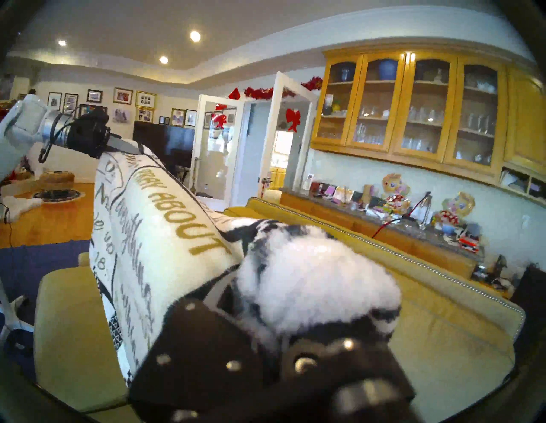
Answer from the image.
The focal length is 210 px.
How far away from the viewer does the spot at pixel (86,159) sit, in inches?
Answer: About 148.8 in
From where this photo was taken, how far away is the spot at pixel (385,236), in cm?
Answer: About 144.0 cm
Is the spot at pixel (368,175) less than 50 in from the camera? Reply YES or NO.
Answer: NO
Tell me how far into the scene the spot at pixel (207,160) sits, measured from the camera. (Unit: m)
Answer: About 3.882 m
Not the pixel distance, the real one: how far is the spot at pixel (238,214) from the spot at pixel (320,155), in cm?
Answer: About 180.1 cm
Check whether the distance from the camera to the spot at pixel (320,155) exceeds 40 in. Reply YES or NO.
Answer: YES
